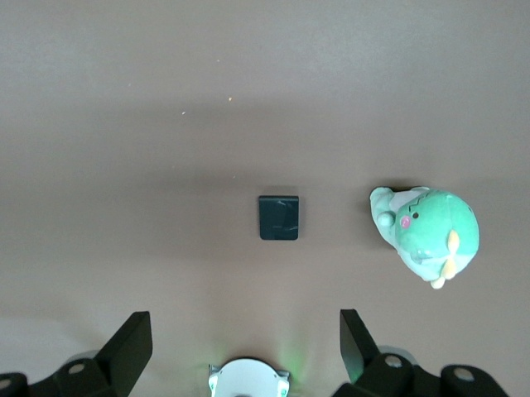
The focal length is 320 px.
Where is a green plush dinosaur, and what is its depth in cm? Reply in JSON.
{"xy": [431, 233], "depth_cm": 40.1}
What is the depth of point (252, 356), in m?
0.725
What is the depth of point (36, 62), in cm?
52.5
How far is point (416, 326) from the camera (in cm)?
66.1
